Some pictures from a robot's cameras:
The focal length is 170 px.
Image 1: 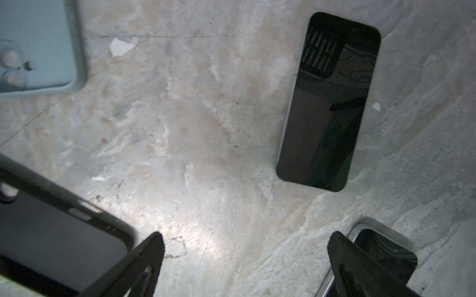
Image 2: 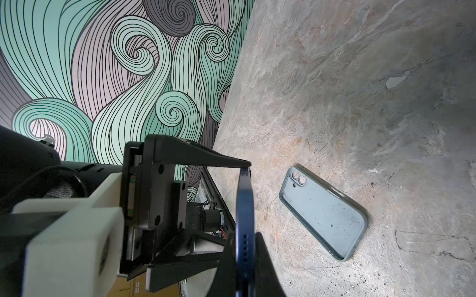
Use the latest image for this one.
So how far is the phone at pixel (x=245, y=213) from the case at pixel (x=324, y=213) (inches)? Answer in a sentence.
Measured point to point, the phone at pixel (x=245, y=213) and the case at pixel (x=324, y=213) are 9.8 inches apart.

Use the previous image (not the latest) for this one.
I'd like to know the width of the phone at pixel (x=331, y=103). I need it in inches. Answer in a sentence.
The phone at pixel (x=331, y=103) measures 2.7 inches across.

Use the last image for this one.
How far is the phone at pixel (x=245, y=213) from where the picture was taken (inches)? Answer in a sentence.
Looking through the camera, the phone at pixel (x=245, y=213) is about 2.7 inches away.

